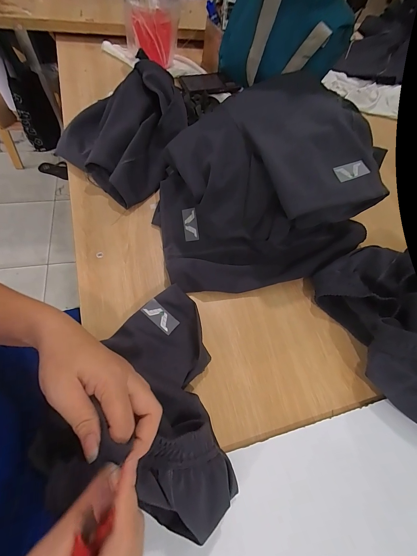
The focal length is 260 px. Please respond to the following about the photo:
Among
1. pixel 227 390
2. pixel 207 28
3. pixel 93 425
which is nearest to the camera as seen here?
pixel 93 425

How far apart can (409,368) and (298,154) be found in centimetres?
32.8

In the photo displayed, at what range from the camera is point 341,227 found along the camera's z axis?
19.33 inches

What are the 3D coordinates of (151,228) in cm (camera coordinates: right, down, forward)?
(-10.6, -9.2, 48.2)

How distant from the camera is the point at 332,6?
1.271 feet

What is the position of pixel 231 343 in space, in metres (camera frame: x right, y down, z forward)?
(0.036, 0.102, 0.402)

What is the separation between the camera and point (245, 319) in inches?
16.69

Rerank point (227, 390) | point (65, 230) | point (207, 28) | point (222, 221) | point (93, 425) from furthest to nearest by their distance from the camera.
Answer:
1. point (65, 230)
2. point (207, 28)
3. point (222, 221)
4. point (227, 390)
5. point (93, 425)

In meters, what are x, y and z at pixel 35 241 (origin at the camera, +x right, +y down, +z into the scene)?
(-0.875, -0.182, 1.308)

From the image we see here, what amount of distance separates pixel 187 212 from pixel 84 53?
0.696m

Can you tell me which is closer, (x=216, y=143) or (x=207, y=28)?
(x=216, y=143)

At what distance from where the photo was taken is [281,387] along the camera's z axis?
0.379m

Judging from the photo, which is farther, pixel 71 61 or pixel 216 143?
pixel 71 61

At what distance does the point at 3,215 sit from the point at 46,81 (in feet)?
2.357

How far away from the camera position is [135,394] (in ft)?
0.742

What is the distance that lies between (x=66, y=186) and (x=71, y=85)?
2.351 feet

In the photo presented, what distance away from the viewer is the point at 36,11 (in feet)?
2.258

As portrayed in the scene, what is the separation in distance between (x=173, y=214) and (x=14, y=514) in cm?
43.0

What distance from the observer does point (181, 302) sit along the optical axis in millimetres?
391

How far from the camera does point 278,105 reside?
1.341 feet

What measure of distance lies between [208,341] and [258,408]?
11.6cm

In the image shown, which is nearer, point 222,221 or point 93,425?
point 93,425

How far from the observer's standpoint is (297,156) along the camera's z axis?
0.388 m
